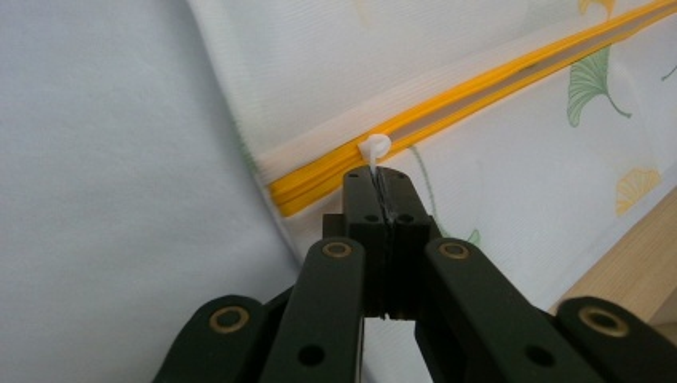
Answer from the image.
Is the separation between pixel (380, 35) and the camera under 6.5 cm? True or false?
False
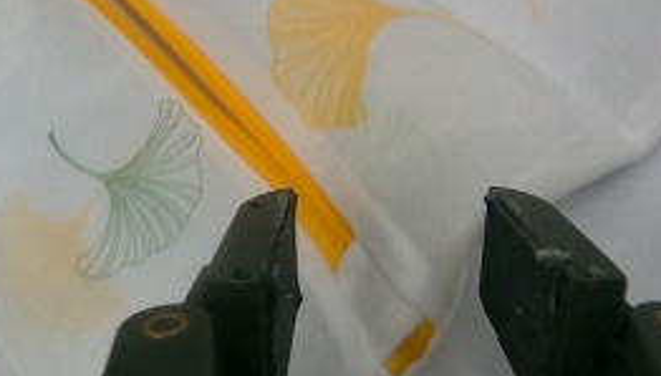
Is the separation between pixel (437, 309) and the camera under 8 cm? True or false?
False
